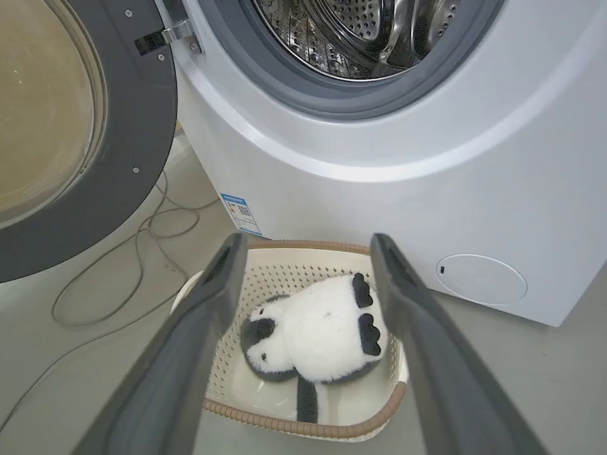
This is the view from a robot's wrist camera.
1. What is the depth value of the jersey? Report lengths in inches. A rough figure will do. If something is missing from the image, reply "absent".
absent
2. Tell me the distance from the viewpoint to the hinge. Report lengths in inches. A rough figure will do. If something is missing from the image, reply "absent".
15 inches
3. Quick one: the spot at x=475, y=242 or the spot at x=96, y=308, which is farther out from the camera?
the spot at x=96, y=308
